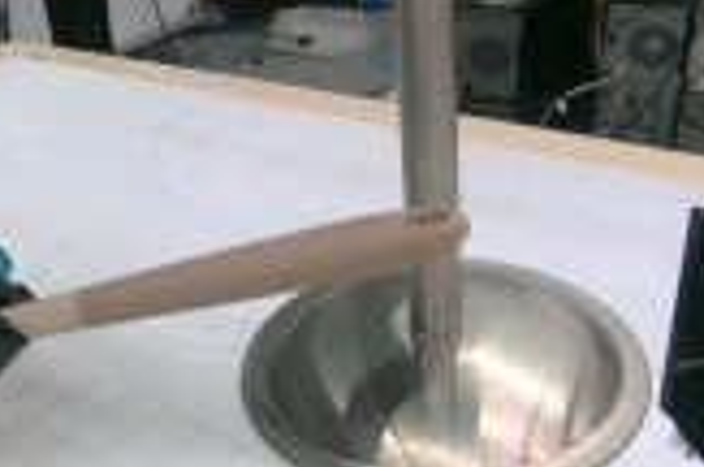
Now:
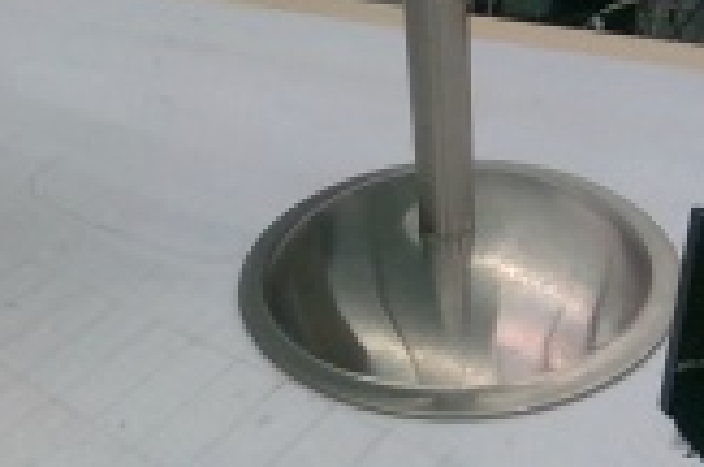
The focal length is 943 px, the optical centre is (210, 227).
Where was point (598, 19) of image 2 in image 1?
[562, 102]
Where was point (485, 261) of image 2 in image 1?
[470, 358]
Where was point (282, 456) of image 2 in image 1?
out of view
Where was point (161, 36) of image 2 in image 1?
[157, 126]
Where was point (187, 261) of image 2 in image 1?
[192, 350]
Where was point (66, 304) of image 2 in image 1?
[78, 390]
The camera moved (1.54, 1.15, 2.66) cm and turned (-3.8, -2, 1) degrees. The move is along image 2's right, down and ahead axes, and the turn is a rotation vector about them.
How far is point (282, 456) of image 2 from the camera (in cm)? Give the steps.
In image 1: out of view, so can't triangulate
Depth ≈ 26.8 cm
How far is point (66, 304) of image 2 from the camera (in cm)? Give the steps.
In image 1: (78, 390)
Lens distortion: small
With the camera's turn undone = (78, 390) rotated by (3.8, 2, -1) degrees = (115, 328)
Shift in x = 115 - 66 = 49 px
Pixels from centre = 115 - 210 = -95 px
Depth = (focal length * move right - pixels from centre * move ahead) / shift = (943 * 1.54 - (-95) * 2.66) / 49 = (1452.22 - (-252.7)) / 49 = 1704.92 / 49 = 34.8 cm
